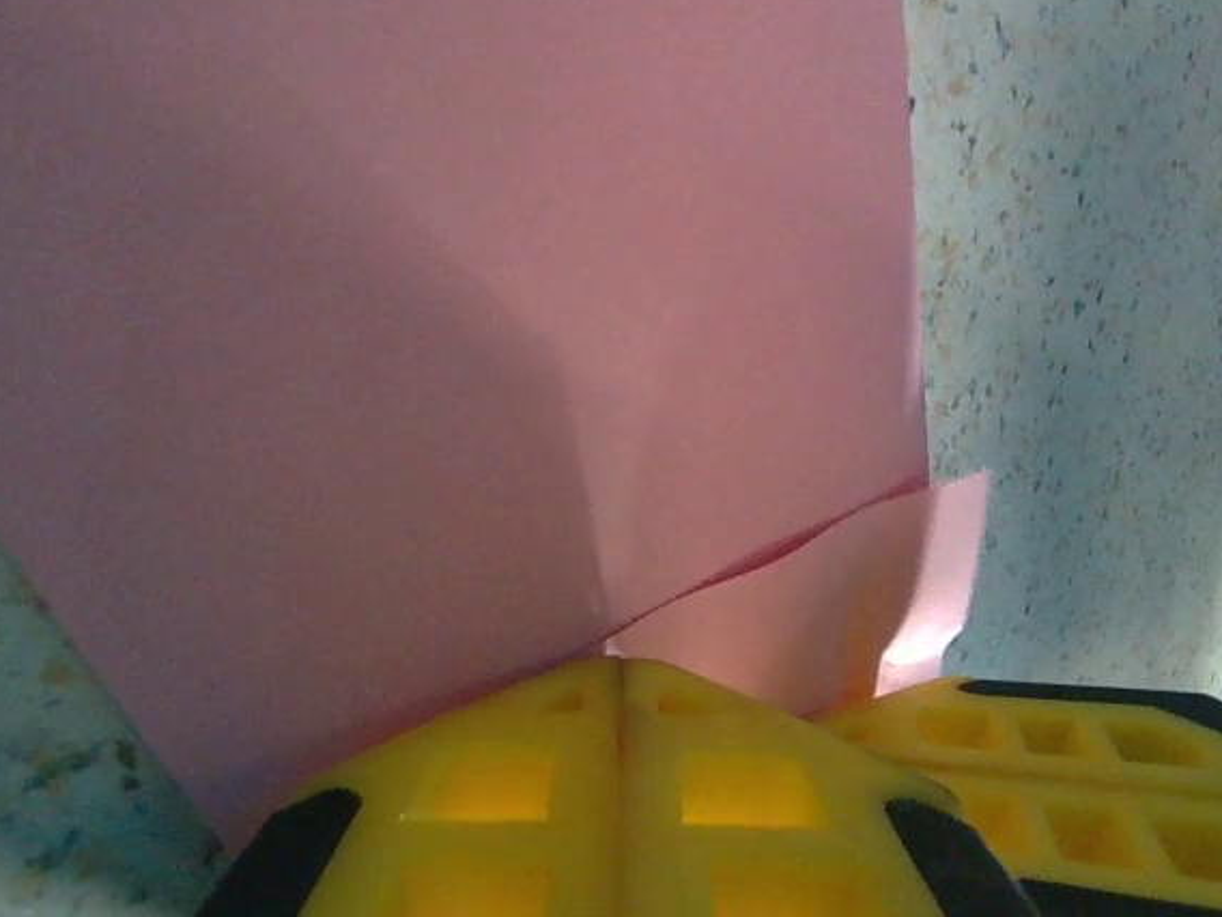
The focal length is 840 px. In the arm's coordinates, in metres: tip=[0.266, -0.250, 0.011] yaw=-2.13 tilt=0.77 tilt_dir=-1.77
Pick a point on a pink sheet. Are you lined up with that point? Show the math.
Pink sheet: at (418, 280)
Where the gripper would land if lowered straight down: (605, 698)
Gap right in the picture: about -0.020 m
Gap up in the picture: about 0.047 m
Picture right, in the arm's axes = (cos(yaw), sin(yaw)) = (cos(-2.13), sin(-2.13)) = (-0.531, -0.848)
Picture up, in the arm's axes = (-sin(yaw), cos(yaw)) = (0.848, -0.531)
Move = gap right * picture right + gap up * picture up = -0.020 * (-0.531, -0.848) + 0.047 * (0.848, -0.531) = (0.050, -0.008) m
Goal = tip + move = (0.266, -0.250) + (0.050, -0.008) = (0.316, -0.258) m
Length of the move = sqrt(0.050^2 + (-0.008)^2) = 0.051 m
Lined up (within 0.02 m)? 0.051 >= 0.02, so no
